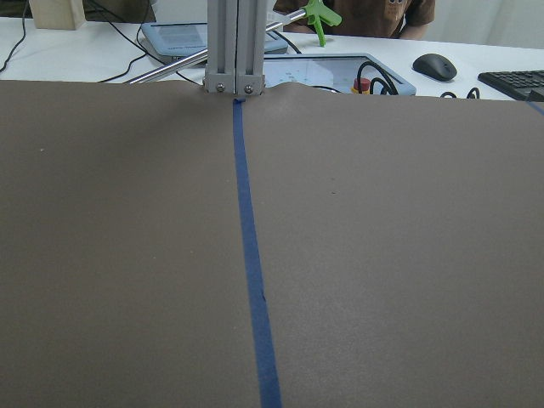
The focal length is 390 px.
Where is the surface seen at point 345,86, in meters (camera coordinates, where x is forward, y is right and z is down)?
(0.722, 0.135, -0.219)

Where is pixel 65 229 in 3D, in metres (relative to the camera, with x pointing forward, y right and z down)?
(0.267, -0.139, 0.016)

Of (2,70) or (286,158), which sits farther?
(2,70)

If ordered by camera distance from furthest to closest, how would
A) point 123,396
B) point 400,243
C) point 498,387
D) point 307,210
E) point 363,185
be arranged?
1. point 363,185
2. point 307,210
3. point 400,243
4. point 498,387
5. point 123,396

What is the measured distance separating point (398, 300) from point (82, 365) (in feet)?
0.585

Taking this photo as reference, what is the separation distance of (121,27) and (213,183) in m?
0.854

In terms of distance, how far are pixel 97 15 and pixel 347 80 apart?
713mm

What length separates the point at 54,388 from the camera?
182mm

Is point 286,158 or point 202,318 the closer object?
point 202,318

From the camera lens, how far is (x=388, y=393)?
195 millimetres

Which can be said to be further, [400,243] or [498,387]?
[400,243]

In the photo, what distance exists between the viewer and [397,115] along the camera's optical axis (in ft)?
1.507

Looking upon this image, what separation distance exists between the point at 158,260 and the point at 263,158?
0.488 feet

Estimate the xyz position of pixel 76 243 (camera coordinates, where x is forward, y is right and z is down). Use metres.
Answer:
(0.257, -0.127, 0.025)

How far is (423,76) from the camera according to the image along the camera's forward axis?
892 millimetres

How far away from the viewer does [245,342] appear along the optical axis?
0.210 metres

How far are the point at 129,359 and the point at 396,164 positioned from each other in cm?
28.3

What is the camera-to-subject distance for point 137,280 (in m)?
0.237

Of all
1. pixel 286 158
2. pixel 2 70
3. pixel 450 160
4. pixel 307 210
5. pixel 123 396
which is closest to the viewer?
pixel 123 396

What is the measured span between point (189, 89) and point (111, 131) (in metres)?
0.122

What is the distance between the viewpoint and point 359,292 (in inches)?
9.64

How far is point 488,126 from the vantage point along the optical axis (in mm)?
459

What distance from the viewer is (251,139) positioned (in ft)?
1.263
